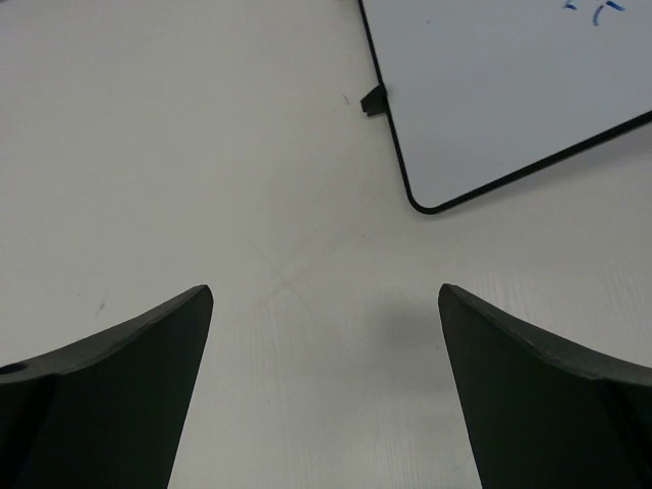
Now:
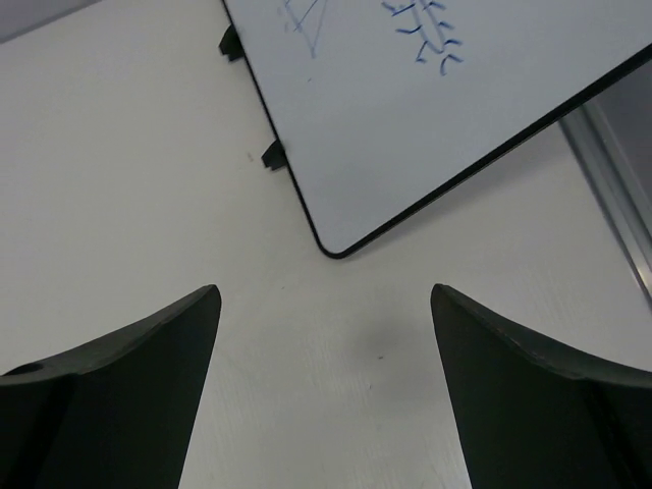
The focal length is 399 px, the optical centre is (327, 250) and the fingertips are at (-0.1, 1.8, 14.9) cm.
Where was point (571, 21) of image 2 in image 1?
out of view
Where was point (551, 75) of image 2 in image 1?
out of view
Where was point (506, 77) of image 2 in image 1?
out of view
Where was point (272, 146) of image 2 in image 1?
[374, 91]
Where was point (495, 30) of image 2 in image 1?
out of view
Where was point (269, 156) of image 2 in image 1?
[368, 101]
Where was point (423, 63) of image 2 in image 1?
[572, 10]
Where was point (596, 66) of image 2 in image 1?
out of view
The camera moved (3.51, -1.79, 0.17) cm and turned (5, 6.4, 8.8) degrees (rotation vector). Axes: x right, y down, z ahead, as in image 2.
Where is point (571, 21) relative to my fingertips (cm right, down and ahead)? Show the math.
Same point in image 1: out of view, so can't triangulate
Depth ≈ 20.8 cm
Right of the camera ≈ 12.9 cm
Down from the camera ≈ -12.1 cm
From the fingertips = (right, down, depth) − fingertips = (12.9, -12.1, 20.8) − (-0.1, 1.8, 14.9) = (13.0, -13.9, 5.9) cm
Between the fingers? no
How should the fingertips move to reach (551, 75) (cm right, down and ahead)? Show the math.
Same point in image 1: out of view, so can't triangulate
Depth ≈ 21.6 cm
Right of the camera ≈ 12.3 cm
Down from the camera ≈ -9.6 cm
From the fingertips = (right, down, depth) − fingertips = (12.3, -9.6, 21.6) − (-0.1, 1.8, 14.9) = (12.4, -11.4, 6.7) cm
Between the fingers? no
